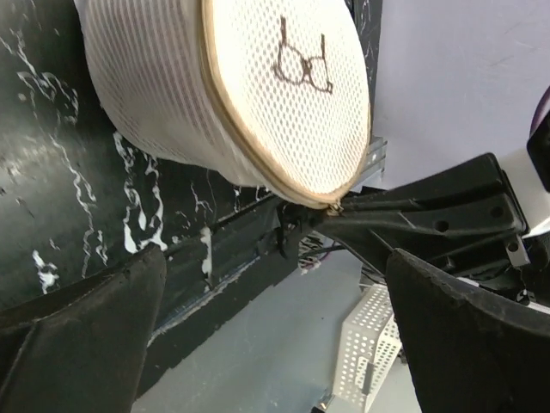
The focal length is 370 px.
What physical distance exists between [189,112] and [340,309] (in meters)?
0.660

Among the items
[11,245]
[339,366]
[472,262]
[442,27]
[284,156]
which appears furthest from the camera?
[339,366]

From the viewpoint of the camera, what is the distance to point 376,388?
786mm

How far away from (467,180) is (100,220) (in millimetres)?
254

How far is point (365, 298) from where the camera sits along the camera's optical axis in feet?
2.837

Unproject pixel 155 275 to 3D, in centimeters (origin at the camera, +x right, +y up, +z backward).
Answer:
(-4.4, -2.6, -13.9)

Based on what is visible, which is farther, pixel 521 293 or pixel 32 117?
pixel 521 293

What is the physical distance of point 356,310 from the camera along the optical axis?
2.667 ft

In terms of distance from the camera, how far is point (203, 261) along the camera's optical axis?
0.372 meters

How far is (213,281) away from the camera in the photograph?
1.292 ft

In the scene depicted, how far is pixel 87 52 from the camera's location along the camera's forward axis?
0.222 m

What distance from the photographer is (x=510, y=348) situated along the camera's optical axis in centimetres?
6.8

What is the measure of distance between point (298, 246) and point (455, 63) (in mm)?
419

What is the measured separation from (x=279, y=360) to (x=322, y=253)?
0.182 metres

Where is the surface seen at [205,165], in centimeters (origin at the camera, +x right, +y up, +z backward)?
(-4.1, 2.4, -22.2)

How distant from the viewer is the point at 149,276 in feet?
0.428

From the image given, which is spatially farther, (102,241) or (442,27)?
(442,27)

